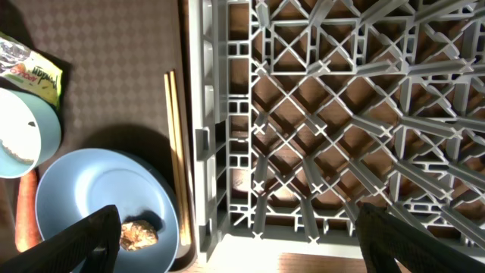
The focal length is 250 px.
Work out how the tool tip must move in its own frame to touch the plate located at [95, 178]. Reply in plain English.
In the end effector's own frame, reaching the plate located at [95, 178] takes a move of 8.3 inches left, 5.2 inches down and 8.7 inches forward.

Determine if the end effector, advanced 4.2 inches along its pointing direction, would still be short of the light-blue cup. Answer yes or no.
yes

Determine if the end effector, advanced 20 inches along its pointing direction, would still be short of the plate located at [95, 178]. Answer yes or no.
no

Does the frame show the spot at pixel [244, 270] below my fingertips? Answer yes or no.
Yes.

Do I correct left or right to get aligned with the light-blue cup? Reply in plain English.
Relative to my fingers, the light-blue cup is on my left.

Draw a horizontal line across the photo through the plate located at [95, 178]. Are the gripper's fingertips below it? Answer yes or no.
Yes.

